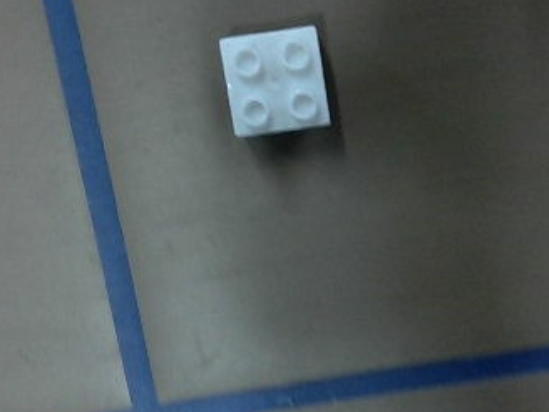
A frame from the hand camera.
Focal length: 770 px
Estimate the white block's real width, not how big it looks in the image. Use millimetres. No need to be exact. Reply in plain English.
To grasp the white block, the gripper must open about 33 mm.
